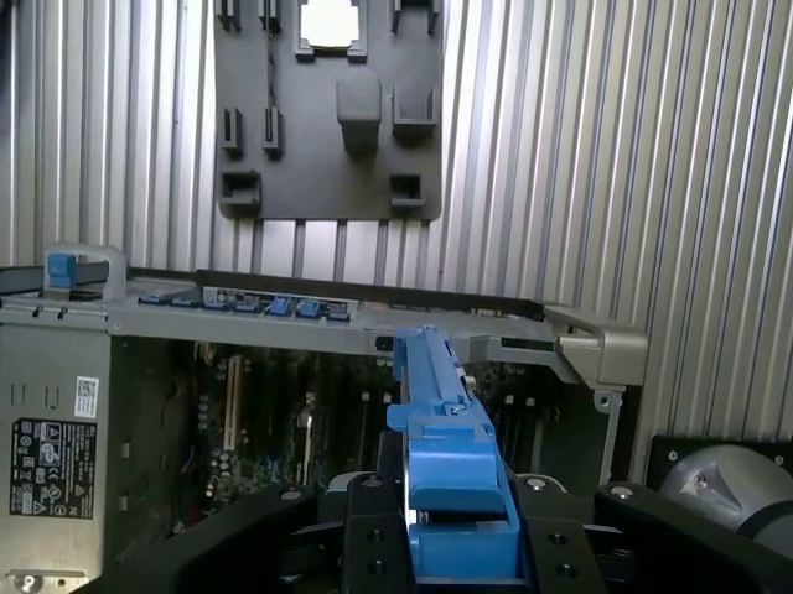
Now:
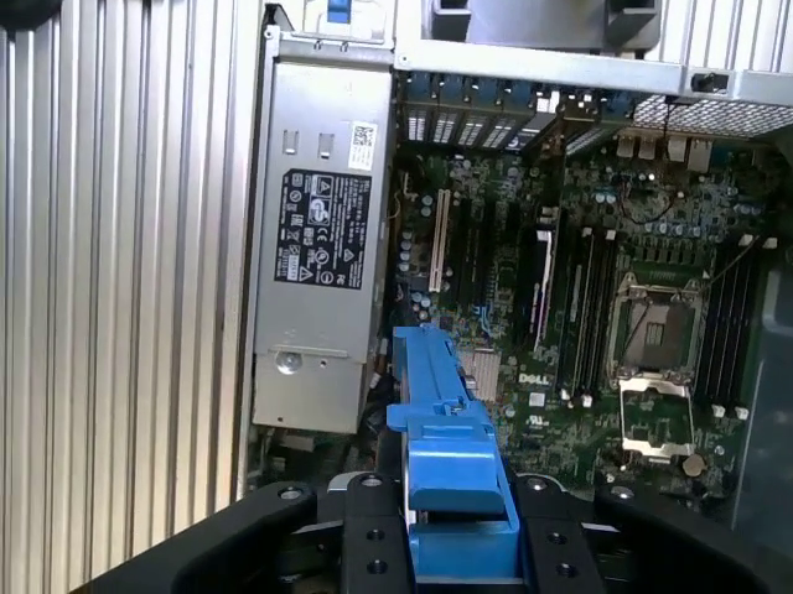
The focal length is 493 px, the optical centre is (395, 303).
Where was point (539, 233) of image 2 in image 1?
[302, 419]
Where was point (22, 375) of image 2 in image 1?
out of view
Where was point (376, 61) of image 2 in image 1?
[91, 327]
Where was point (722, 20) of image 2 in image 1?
[496, 198]
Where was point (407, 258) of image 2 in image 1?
[204, 417]
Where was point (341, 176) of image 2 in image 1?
[68, 423]
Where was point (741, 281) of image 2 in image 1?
[512, 431]
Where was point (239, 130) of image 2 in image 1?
hidden
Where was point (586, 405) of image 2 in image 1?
hidden
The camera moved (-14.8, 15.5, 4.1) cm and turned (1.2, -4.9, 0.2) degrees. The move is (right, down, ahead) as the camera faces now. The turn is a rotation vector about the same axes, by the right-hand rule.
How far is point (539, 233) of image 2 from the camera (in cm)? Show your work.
Same point in image 1: (302, 419)
Lens distortion: small
With the camera's turn undone = (302, 419) rotated by (-1.2, 4.9, -0.2) degrees = (345, 429)
Disparity in y = 429 - 233 = 196 px
Pixels from centre = 429 - 303 = 126 px
Depth = (focal length * move down - pixels from centre * move ahead) / disparity = (493 * 15.5 - 126 * 4.1) / 196 = (7641.5 - 516.6) / 196 = 7124.9 / 196 = 36.4 cm
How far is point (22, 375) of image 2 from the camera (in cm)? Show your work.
Same point in image 1: out of view, so can't triangulate
Estimated depth ~ 48.5 cm
